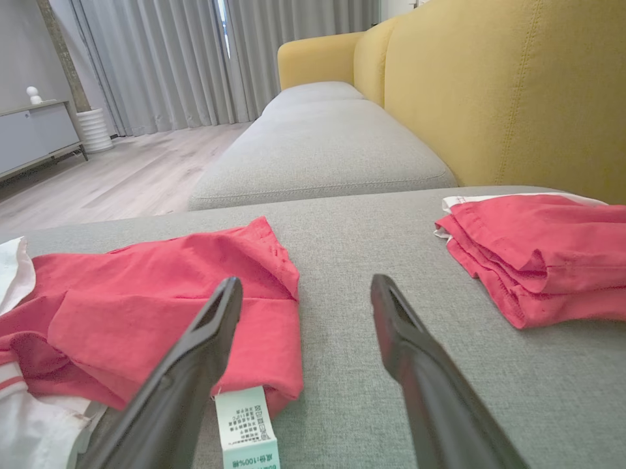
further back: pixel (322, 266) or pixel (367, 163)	pixel (367, 163)
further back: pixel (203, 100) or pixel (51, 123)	pixel (203, 100)
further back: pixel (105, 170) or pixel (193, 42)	pixel (193, 42)
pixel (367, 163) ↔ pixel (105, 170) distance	8ft
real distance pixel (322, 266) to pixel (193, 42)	12ft
